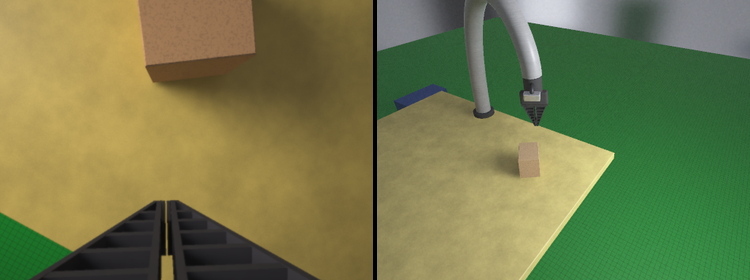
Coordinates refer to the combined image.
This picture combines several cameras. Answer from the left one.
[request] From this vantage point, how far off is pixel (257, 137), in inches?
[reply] 9.0 in
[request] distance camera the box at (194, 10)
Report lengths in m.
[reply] 0.138 m
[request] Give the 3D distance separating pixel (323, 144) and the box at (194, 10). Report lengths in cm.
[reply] 17.2 cm
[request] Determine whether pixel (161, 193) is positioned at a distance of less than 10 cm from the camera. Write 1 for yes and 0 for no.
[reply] 0
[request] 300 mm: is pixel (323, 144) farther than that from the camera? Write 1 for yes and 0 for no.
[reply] 0
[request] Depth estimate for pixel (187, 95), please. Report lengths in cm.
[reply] 21.9 cm
